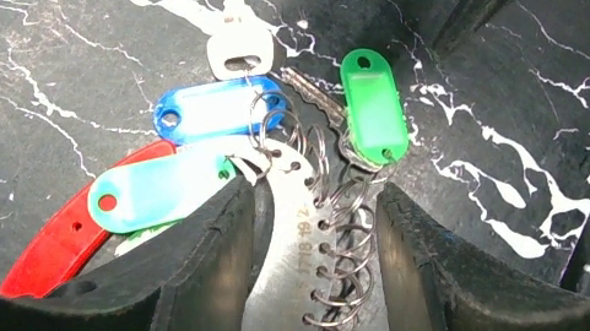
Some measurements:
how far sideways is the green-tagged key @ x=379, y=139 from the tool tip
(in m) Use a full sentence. To line the gripper up with the green-tagged key @ x=379, y=139, it needs to move 0.025 m right.
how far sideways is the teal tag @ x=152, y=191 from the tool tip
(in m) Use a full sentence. To line the gripper up with the teal tag @ x=152, y=191, it needs to move 0.054 m left.
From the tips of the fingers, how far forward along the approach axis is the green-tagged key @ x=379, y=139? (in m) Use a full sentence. The approach depth from the fingertips to the green-tagged key @ x=379, y=139 is about 0.046 m.
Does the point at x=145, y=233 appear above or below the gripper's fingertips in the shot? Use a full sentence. The point at x=145, y=233 appears below the gripper's fingertips in the shot.
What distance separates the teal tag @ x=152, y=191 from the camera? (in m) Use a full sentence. The camera sees the teal tag @ x=152, y=191 at a depth of 0.177 m.
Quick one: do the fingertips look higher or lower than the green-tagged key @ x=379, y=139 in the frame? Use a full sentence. In the frame, the fingertips appear lower than the green-tagged key @ x=379, y=139.
